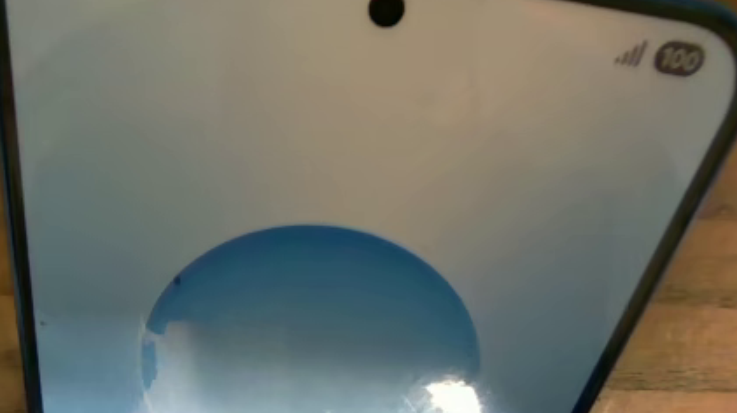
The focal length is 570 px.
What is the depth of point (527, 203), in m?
0.063
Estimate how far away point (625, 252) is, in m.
0.067
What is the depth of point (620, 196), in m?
0.063
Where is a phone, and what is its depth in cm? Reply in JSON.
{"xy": [357, 174], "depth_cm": 6.2}
